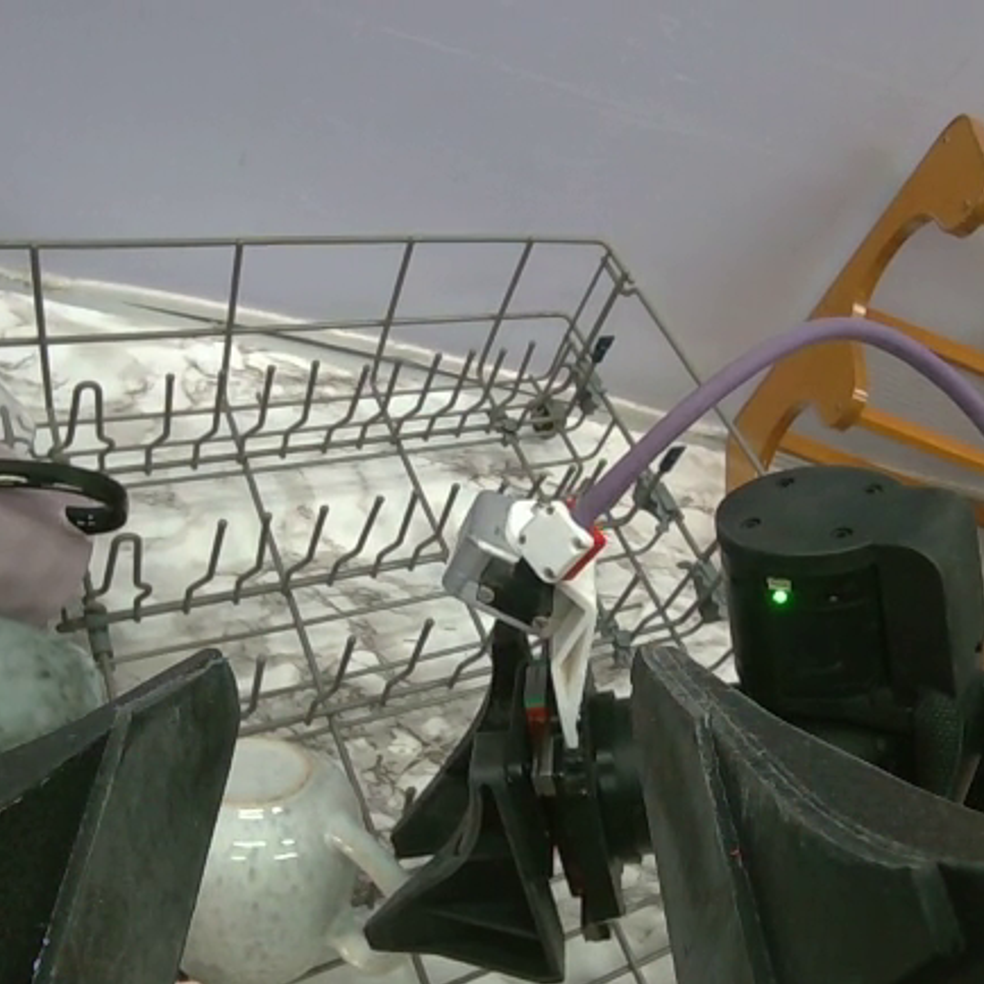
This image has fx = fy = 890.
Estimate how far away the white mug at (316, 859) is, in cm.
37.4
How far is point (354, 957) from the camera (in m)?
0.383
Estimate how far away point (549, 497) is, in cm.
68.0
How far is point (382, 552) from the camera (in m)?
0.602
